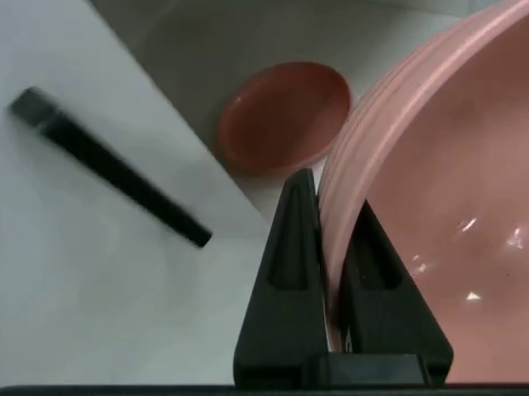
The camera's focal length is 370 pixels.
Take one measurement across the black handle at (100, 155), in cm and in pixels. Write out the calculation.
Real size ≈ 9.9 cm
Endpoints: (18, 96), (211, 235)
Size in the image = √((211 − 18)² + (235 − 96)²) = 238 px
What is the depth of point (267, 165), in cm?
40.9
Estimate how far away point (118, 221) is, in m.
0.16
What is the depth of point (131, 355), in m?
0.20
